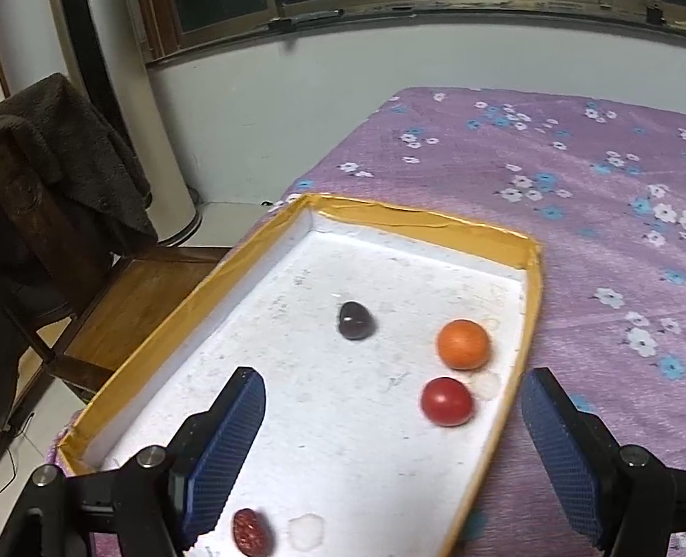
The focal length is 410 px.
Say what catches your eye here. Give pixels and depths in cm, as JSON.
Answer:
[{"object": "red tomato", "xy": [446, 400], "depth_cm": 21.3}, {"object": "red date", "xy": [251, 533], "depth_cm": 17.9}, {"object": "tower fan", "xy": [90, 31], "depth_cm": 116.1}, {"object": "dark plum", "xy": [356, 320], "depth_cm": 27.7}, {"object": "dark coat", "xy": [94, 141], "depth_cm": 78.3}]

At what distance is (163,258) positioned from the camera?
0.926m

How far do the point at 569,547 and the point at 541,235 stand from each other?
0.851 ft

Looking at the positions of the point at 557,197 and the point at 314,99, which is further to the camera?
the point at 314,99

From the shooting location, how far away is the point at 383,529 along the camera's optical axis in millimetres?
185

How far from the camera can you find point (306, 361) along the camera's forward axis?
27.7cm

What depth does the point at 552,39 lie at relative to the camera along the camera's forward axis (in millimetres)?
969

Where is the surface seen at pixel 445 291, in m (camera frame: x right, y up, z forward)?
(0.077, -0.010, 0.306)

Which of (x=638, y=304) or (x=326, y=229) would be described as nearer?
(x=638, y=304)

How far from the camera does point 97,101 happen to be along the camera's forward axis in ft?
4.412

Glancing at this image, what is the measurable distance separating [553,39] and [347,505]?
1295 millimetres

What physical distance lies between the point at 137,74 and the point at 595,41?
1.723 m

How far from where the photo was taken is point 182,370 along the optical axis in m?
0.283

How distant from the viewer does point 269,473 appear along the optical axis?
21.9 cm

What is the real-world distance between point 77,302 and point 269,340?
0.750 m

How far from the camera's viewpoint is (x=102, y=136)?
2.617 ft

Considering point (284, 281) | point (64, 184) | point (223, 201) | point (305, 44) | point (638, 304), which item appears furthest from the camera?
point (223, 201)

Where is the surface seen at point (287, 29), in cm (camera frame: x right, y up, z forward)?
(-22.1, 87.4, 126.2)
